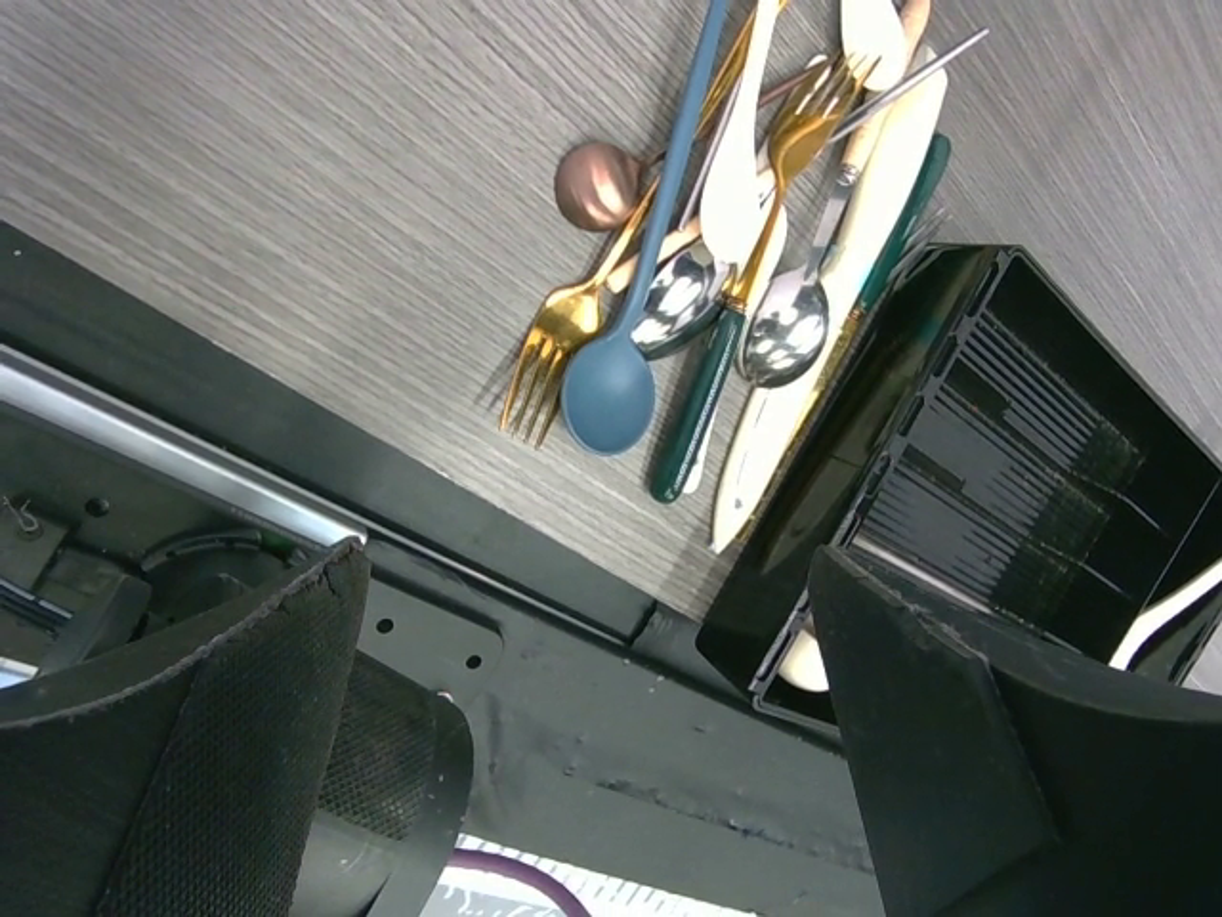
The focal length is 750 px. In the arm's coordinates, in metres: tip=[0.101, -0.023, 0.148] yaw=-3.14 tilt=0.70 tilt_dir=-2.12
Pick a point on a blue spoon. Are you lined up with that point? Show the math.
Blue spoon: at (611, 392)
Going straight down, the gripper lands at: (442, 408)
Offset right in the image ≈ 0.062 m
Offset up in the image ≈ 0.003 m
Image right, in the arm's axes = (cos(yaw), sin(yaw)) = (cos(-3.14), sin(-3.14)) = (-1.000, -0.002)
Image up, in the arm's axes = (-sin(yaw), cos(yaw)) = (0.002, -1.000)
Move = offset right × image right + offset up × image up = 0.062 × (-1.000, -0.002) + 0.003 × (0.002, -1.000) = (-0.062, -0.003) m
Goal = tip + move = (0.101, -0.023) + (-0.062, -0.003) = (0.039, -0.026) m
Distance to move = √((-0.062)² + (-0.003)²) = 0.062 m
Lined up (within 0.02 m)? 0.062 ≥ 0.02, so no
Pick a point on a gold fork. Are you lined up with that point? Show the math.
Gold fork: at (550, 344)
Going straight down, the gripper lands at: (442, 408)
Offset right in the image ≈ 0.040 m
Offset up in the image ≈ 0.022 m
Image right, in the arm's axes = (cos(yaw), sin(yaw)) = (cos(-3.14), sin(-3.14)) = (-1.000, -0.002)
Image up, in the arm's axes = (-sin(yaw), cos(yaw)) = (0.002, -1.000)
Move = offset right × image right + offset up × image up = 0.040 × (-1.000, -0.002) + 0.022 × (0.002, -1.000) = (-0.040, -0.022) m
Goal = tip + move = (0.101, -0.023) + (-0.040, -0.022) = (0.061, -0.045) m
Distance to move = √((-0.040)² + (-0.022)²) = 0.046 m
Lined up (within 0.02 m)? 0.046 ≥ 0.02, so no
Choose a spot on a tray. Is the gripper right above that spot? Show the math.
Tray: at (1041, 430)
Going straight down, the gripper lands at: (442, 408)
Offset right in the image ≈ 0.322 m
Offset up in the image ≈ -0.040 m
Image right, in the arm's axes = (cos(yaw), sin(yaw)) = (cos(-3.14), sin(-3.14)) = (-1.000, -0.002)
Image up, in the arm's axes = (-sin(yaw), cos(yaw)) = (0.002, -1.000)
Move = offset right × image right + offset up × image up = 0.322 × (-1.000, -0.002) + (-0.040) × (0.002, -1.000) = (-0.322, 0.039) m
Goal = tip + move = (0.101, -0.023) + (-0.322, 0.039) = (-0.221, 0.016) m
Distance to move = √((-0.322)² + 0.039²) = 0.324 m
Lined up (within 0.02 m)? 0.324 ≥ 0.02, so no
